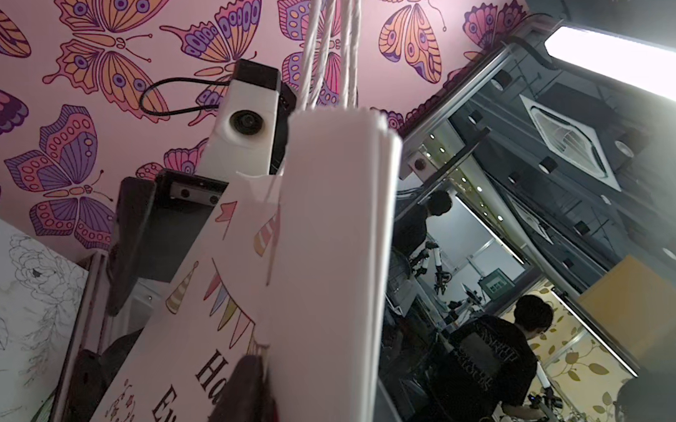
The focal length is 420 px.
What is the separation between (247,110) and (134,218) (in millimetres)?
85

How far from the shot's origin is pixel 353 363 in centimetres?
7.8

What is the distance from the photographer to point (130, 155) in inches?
27.60

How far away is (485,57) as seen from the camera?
805 mm

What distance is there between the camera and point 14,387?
1.723 ft

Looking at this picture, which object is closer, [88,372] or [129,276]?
[129,276]

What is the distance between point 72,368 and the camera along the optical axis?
0.607m

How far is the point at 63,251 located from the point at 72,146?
0.202 meters

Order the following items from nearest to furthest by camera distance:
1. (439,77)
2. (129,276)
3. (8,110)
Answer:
1. (129,276)
2. (8,110)
3. (439,77)

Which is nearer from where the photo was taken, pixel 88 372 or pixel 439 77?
pixel 88 372

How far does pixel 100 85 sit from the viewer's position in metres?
0.627

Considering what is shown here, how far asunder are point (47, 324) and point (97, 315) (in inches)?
3.30

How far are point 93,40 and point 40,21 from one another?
0.072m

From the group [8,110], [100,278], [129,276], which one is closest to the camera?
[129,276]

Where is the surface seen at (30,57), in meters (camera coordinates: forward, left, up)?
(0.574, 0.460, 0.214)

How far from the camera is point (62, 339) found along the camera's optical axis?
620 millimetres

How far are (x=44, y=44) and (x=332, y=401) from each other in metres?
0.707

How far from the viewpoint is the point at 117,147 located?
0.687 meters

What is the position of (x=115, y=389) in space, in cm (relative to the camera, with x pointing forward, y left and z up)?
(15.1, 7.7, -5.7)

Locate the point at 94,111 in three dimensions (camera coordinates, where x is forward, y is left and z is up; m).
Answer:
(0.644, 0.397, 0.152)

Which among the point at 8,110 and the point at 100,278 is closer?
the point at 8,110

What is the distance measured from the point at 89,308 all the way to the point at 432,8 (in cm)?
75.6

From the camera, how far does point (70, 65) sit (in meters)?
0.597
